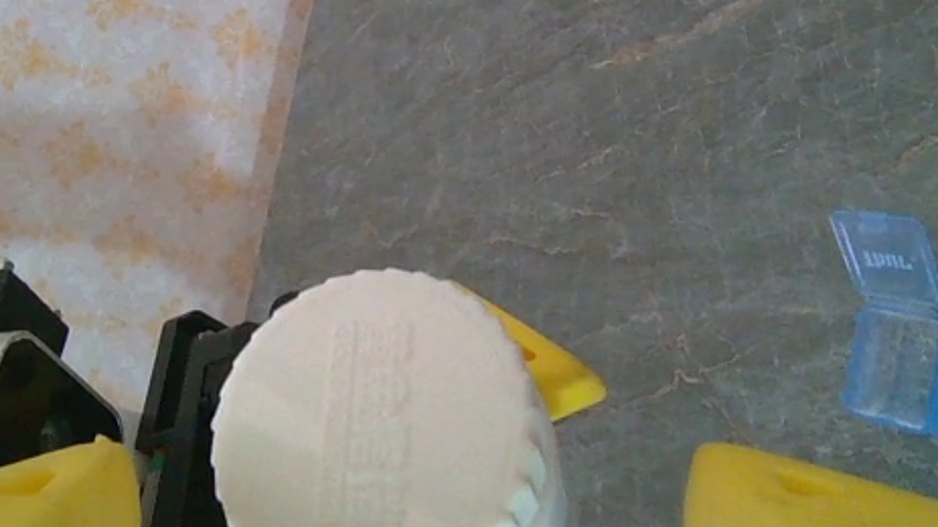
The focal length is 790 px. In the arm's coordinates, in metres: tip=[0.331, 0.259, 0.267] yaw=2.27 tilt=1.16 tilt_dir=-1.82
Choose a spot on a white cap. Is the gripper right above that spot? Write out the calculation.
White cap: at (385, 453)
Going straight down, the gripper lands at: (412, 481)
Gap right in the image ~ 0.001 m
Gap up in the image ~ 0.003 m
Image right, in the arm's axes = (cos(yaw), sin(yaw)) = (cos(2.27), sin(2.27)) = (-0.644, 0.765)
Image up, in the arm's axes = (-sin(yaw), cos(yaw)) = (-0.765, -0.644)
Move = gap right * image right + gap up * image up = 0.001 * (-0.644, 0.765) + 0.003 * (-0.765, -0.644) = (-0.003, -0.001) m
New position = tip + move = (0.331, 0.259) + (-0.003, -0.001) = (0.328, 0.258) m
Distance to move = sqrt((-0.003)**2 + (-0.001)**2) = 0.003 m
Lined up (within 0.02 m)? 0.003 < 0.02, so yes
